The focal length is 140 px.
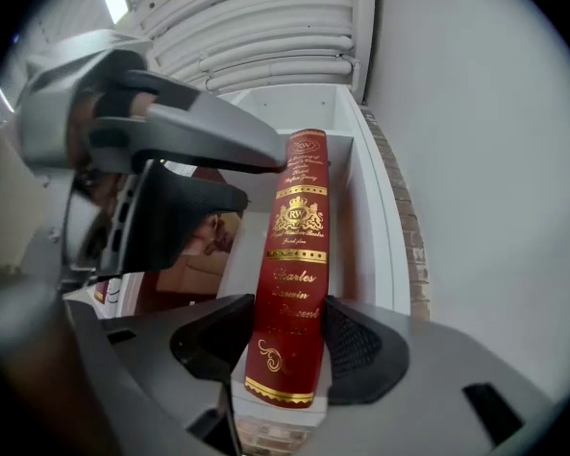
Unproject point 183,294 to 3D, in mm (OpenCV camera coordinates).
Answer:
(-145, 94, 174)

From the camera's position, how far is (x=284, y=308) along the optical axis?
3.57 inches

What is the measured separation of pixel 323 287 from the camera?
9.4 centimetres

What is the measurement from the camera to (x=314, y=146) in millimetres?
131

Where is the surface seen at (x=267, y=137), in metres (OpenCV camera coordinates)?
(-0.009, -0.047, 0.069)

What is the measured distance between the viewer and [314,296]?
9.2cm

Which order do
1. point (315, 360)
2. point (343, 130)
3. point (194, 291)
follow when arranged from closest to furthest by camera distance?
1. point (315, 360)
2. point (194, 291)
3. point (343, 130)

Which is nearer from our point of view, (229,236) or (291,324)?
(291,324)

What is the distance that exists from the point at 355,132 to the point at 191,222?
240 mm

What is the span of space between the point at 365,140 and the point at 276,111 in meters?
0.376

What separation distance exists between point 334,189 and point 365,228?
0.162m

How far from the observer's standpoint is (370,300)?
101mm

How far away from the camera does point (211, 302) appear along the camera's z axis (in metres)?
0.070

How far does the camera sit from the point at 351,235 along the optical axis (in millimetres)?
177

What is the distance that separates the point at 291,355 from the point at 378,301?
0.074m

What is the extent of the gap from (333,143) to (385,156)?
586mm

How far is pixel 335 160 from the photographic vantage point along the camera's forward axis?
0.218 m

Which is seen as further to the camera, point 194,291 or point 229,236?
point 229,236

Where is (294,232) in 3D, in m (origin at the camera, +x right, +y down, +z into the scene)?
(0.007, 0.003, 0.105)

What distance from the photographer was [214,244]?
0.242m

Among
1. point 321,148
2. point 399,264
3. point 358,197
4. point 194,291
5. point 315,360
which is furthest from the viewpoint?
point 194,291

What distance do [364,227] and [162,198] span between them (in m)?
0.178

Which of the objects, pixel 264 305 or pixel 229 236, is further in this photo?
pixel 229 236
